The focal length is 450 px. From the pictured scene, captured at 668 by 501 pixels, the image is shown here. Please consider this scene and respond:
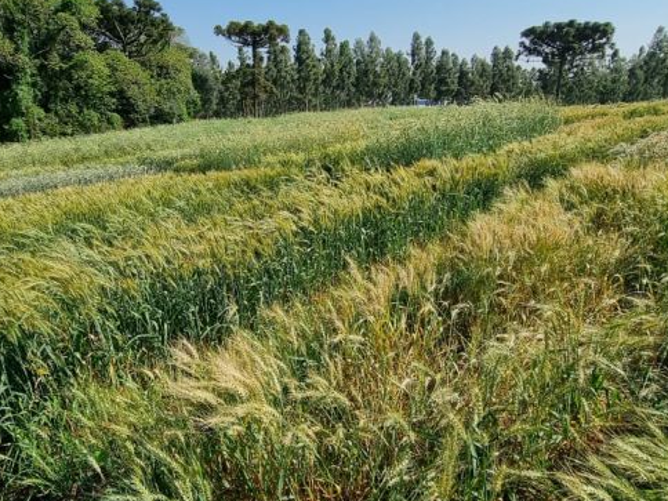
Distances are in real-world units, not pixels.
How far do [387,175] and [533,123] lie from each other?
9.64m

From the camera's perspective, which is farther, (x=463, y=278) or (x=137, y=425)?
(x=463, y=278)

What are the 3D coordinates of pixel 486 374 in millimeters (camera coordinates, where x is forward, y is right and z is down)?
(1859, 652, 528)

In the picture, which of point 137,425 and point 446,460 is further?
point 137,425

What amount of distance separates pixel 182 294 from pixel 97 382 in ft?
2.57

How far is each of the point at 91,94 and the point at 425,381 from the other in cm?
5042

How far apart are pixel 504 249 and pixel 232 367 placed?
6.70 feet

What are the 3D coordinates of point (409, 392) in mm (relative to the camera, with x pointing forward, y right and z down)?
(1794, 308, 573)

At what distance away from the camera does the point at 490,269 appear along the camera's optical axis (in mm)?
2710

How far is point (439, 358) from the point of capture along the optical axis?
2211 mm

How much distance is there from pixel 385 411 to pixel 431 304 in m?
0.81

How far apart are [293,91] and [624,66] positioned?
2054 inches

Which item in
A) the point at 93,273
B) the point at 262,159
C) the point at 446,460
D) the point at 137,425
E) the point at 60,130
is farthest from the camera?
the point at 60,130

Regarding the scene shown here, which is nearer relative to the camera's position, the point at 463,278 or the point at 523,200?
the point at 463,278

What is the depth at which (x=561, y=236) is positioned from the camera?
10.1 feet

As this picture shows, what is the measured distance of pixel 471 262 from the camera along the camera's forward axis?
293 cm

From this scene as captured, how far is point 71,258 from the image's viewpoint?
12.2 feet

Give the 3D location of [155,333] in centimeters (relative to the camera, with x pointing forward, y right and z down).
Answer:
(318, -120, 56)

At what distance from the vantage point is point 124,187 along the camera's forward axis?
8858mm

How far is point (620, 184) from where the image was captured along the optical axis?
4245 millimetres

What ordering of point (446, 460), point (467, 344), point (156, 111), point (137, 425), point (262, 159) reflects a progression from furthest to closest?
point (156, 111)
point (262, 159)
point (467, 344)
point (137, 425)
point (446, 460)

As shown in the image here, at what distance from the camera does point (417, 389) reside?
179cm

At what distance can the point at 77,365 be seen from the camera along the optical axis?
120 inches
